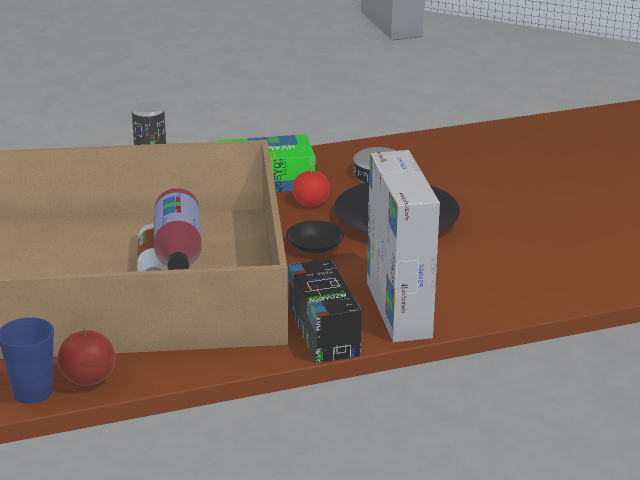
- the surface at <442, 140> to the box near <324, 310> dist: 0.72 metres.
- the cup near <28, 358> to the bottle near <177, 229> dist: 0.32 metres.
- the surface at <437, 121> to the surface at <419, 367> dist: 1.29 metres.
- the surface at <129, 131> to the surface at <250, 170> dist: 1.91 metres.
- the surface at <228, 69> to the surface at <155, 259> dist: 2.52 metres.
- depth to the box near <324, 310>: 1.83 metres.
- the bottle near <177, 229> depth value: 1.96 metres.
